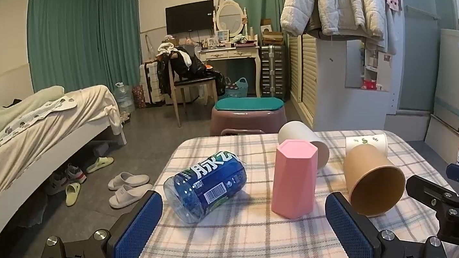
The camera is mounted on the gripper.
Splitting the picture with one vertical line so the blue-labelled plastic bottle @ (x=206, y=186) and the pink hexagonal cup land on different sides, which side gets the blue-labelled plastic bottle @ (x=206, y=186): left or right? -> left
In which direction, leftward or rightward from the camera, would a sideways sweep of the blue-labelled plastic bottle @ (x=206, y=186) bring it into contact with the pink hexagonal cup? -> rightward
